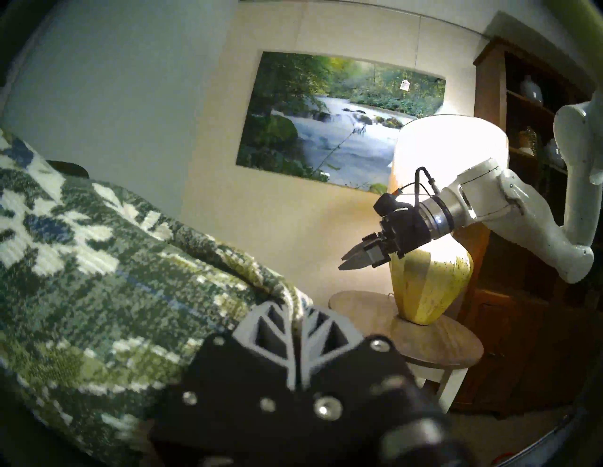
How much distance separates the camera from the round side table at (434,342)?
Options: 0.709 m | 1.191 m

0.709 m

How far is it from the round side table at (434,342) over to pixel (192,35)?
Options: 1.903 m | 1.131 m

1.903 m

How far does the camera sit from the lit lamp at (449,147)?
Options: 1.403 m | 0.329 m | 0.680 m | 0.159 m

0.680 m

